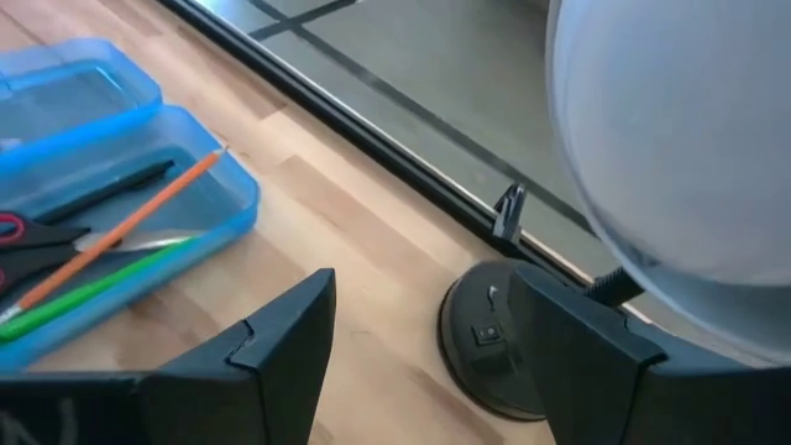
How far is the green pencil at column 45, row 313 displaced vertically from the end effector's aim, in the end effector frame in metres? Round it. Answer in JSON. Positive means up.
Answer: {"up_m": -0.08}
To get the tool pointing straight at the black desk lamp at column 669, row 69, which way do I go and by how much in metres? Round it. Answer in JSON. Count right and up as positive.
Answer: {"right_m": 0.06, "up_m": 0.06}
right shift needed to reach the green pencil at column 45, row 313? Answer in JSON.
Answer: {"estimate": false}
Would moving the gripper 0.065 metres in its pointing direction leave it still before the green pencil at column 45, row 313? Answer in JSON.
Answer: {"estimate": true}
How far in front of the end effector tip, along its axis, is the black desk lamp at column 669, row 69 in metres? Round it. Answer in JSON.
Answer: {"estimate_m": 0.01}
